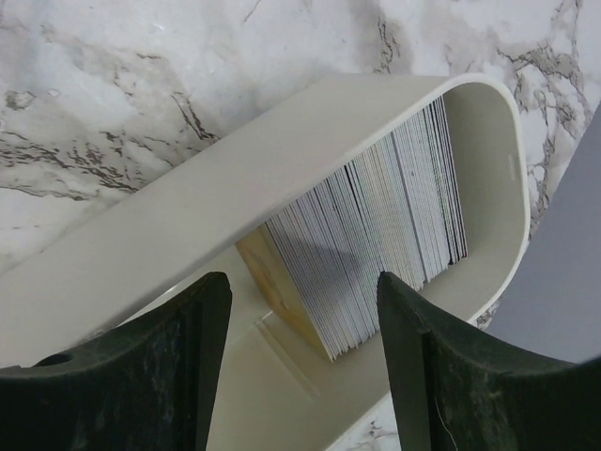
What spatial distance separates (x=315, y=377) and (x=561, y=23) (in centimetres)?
26.7

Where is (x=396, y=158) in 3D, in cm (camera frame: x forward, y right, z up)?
(15.0, 3.6, 2.5)

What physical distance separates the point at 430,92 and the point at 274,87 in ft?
0.259

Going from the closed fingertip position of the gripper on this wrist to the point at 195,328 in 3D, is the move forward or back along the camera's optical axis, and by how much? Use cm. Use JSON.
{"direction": "back", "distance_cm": 4.3}

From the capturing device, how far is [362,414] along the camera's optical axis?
154 mm

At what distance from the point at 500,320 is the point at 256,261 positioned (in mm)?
289

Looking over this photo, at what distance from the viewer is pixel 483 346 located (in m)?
0.077

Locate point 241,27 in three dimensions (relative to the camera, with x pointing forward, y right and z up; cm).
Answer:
(16.3, -2.3, 7.9)

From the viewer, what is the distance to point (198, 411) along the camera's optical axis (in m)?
0.109

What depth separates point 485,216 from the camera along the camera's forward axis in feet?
0.575

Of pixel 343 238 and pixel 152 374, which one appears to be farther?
pixel 343 238

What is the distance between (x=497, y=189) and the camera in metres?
0.164

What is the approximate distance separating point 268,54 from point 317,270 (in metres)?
0.093

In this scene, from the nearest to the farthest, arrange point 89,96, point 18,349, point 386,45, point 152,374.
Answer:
point 152,374, point 18,349, point 89,96, point 386,45

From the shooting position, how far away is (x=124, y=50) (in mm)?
147

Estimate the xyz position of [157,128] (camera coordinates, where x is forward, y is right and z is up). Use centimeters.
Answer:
(16.1, -5.6, 3.8)

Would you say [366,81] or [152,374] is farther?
[366,81]

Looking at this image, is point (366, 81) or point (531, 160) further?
point (531, 160)

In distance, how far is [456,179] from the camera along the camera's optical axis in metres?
0.171

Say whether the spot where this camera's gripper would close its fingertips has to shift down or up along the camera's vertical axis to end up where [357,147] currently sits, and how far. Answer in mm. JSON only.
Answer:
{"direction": "up", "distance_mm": 42}

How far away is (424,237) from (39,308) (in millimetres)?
142

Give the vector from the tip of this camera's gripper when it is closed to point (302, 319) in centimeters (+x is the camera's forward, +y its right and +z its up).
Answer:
(2.0, 0.1, -1.9)

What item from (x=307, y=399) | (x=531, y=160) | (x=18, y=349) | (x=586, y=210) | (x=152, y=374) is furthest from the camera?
(x=586, y=210)

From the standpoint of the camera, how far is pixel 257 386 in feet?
0.595

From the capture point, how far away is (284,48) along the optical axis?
0.174 m

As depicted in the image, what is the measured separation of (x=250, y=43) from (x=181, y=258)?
0.103 m

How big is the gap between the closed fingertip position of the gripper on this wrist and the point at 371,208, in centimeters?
3.8
